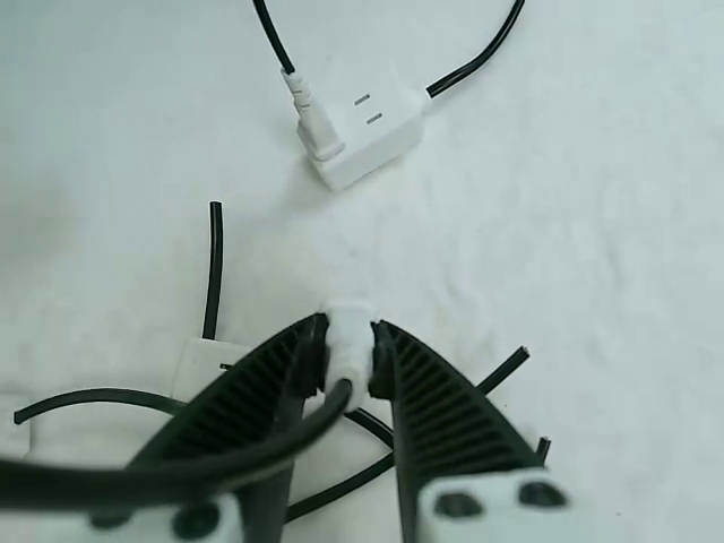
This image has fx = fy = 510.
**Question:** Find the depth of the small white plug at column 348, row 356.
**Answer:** Depth: 12 cm.

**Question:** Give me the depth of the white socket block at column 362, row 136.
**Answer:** Roughly 20 cm.

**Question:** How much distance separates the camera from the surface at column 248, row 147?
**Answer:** It's roughly 24 cm from the lens.

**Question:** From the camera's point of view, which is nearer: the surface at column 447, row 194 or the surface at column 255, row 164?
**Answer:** The surface at column 447, row 194 is the nearer one.

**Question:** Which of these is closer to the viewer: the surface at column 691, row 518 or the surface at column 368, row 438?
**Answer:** The surface at column 691, row 518 is closer to the camera.

